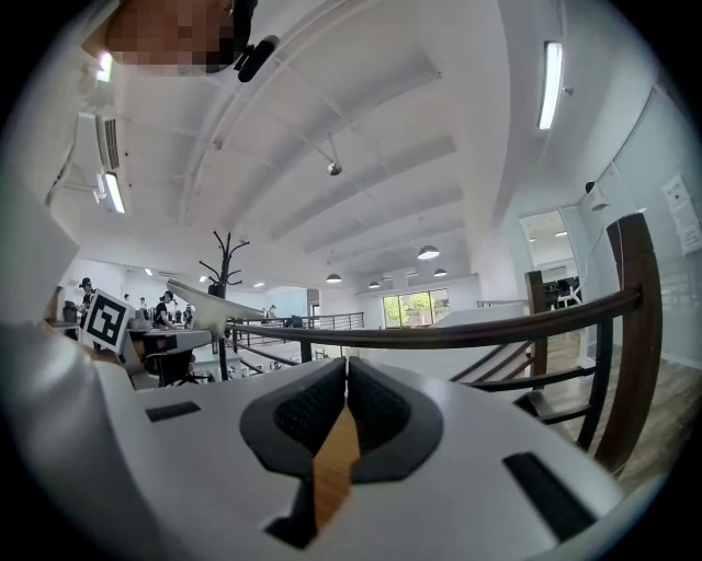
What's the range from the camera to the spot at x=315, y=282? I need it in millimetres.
About 6220 millimetres.
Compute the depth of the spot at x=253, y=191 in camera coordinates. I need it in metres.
About 3.039 metres.
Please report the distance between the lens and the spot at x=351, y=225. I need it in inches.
About 192.5 inches.
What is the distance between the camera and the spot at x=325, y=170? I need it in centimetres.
About 289.6 centimetres.
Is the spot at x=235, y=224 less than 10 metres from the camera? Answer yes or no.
Yes.
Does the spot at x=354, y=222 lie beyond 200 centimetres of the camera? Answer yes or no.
Yes.
